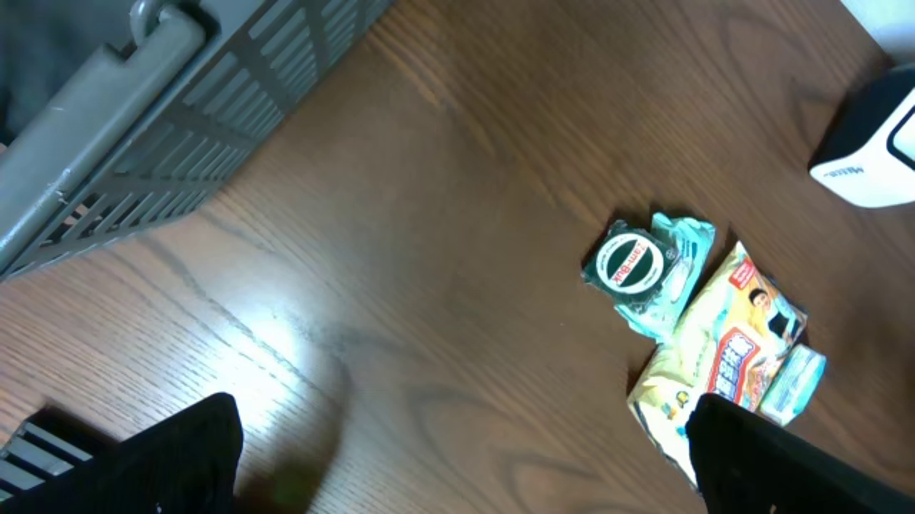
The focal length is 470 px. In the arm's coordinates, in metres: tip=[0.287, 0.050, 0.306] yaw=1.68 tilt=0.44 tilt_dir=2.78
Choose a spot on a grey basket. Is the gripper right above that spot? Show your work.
Grey basket: pixel (132, 104)
Where the gripper would land: (383, 272)
Gap right in the picture ≈ -0.078 m
Gap up in the picture ≈ 0.071 m
Picture right, in the arm's axes = (cos(yaw), sin(yaw)) = (cos(1.68), sin(1.68)) = (-0.109, 0.994)
Picture up, in the arm's axes = (-sin(yaw), cos(yaw)) = (-0.994, -0.109)
Move = gap right · picture right + gap up · picture up = -0.078 · (-0.109, 0.994) + 0.071 · (-0.994, -0.109) = (-0.062, -0.085) m
New position = tip + move = (0.287, 0.050) + (-0.062, -0.085) = (0.225, -0.035) m
Distance to move = √((-0.062)² + (-0.085)²) = 0.105 m
Lined up (within 0.02 m)? 0.105 ≥ 0.02, so no
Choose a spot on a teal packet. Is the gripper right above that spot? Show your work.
Teal packet: pixel (684, 233)
Where the gripper would land: (383, 272)
Gap right in the picture ≈ 0.268 m
Gap up in the picture ≈ 0.036 m
Picture right, in the arm's axes = (cos(yaw), sin(yaw)) = (cos(1.68), sin(1.68)) = (-0.109, 0.994)
Picture up, in the arm's axes = (-sin(yaw), cos(yaw)) = (-0.994, -0.109)
Move = gap right · picture right + gap up · picture up = 0.268 · (-0.109, 0.994) + 0.036 · (-0.994, -0.109) = (-0.065, 0.262) m
New position = tip + move = (0.287, 0.050) + (-0.065, 0.262) = (0.222, 0.312) m
Distance to move = √((-0.065)² + 0.262²) = 0.270 m
Lined up (within 0.02 m)? 0.270 ≥ 0.02, so no
